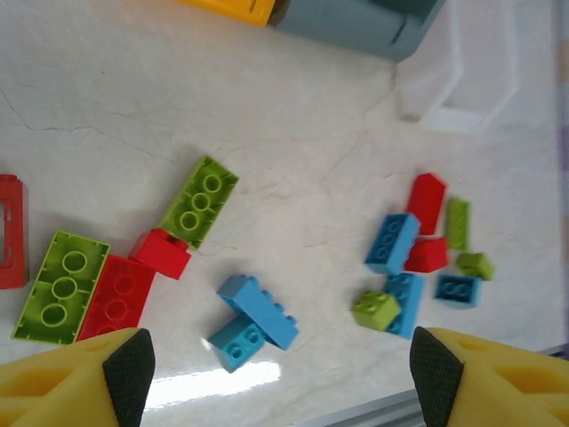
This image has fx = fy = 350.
Operator: Where along the depth axis is the lime green lego near x=52, y=316, counting from the camera?
Robot: about 0.201 m
Operator: What lateral offset do the fingertips have to make up to be aligned with the lime green lego near x=52, y=316?
Robot: left: 0.133 m
Operator: my fingertips and the light blue lego near x=405, y=286, less than 0.5 m apart?
Robot: yep
Operator: What forward distance along the tool axis separates the fingertips from the blue brick near x=388, y=255?
Robot: about 0.220 m
